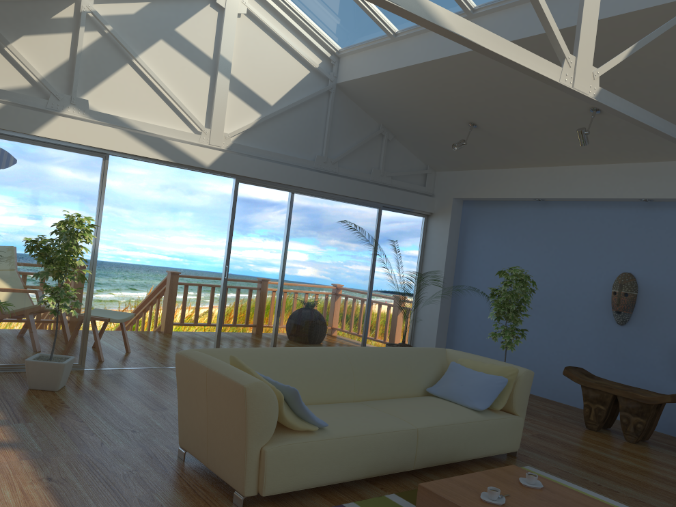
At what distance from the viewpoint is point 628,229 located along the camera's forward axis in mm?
6166

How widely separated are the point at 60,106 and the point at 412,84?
338cm

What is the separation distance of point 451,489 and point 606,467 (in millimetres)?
2012

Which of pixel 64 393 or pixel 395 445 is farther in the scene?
pixel 64 393

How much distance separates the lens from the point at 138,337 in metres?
7.43

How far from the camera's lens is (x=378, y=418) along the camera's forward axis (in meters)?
3.68

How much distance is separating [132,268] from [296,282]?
6.49 metres

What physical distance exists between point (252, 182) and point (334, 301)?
177 centimetres

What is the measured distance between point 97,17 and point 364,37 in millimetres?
2649

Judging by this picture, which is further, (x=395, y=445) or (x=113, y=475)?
(x=395, y=445)

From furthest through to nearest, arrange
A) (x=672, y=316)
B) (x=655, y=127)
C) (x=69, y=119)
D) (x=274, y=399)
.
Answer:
(x=672, y=316)
(x=69, y=119)
(x=655, y=127)
(x=274, y=399)

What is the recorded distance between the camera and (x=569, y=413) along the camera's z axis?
611cm

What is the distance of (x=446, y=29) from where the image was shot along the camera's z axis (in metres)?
2.34

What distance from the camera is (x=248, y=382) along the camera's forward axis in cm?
298

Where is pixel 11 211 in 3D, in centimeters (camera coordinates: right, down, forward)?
(-274, -35, 508)

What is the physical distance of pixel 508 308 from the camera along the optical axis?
5.87 m

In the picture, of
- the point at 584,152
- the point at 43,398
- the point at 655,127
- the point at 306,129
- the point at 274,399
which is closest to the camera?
the point at 274,399

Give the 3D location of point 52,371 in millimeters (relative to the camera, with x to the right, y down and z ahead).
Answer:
(-2195, 907, 4647)

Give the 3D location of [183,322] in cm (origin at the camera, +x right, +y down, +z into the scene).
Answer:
(-210, 94, 821)

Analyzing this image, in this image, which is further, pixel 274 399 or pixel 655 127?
pixel 655 127

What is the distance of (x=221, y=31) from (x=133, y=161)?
6663 mm

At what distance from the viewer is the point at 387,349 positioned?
15.0 ft

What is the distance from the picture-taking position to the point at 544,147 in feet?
21.0
